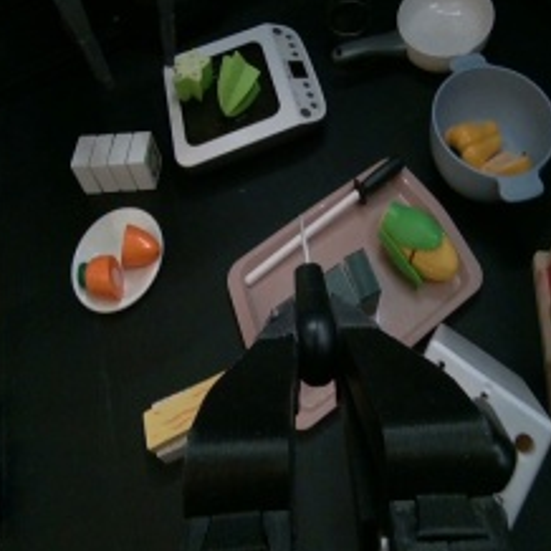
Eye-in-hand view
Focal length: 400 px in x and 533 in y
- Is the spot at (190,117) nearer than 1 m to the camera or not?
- yes
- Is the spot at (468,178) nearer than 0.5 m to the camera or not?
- yes
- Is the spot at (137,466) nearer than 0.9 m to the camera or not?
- yes
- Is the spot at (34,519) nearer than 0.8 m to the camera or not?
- yes
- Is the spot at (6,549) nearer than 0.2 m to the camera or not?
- no
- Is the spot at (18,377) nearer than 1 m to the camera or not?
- yes
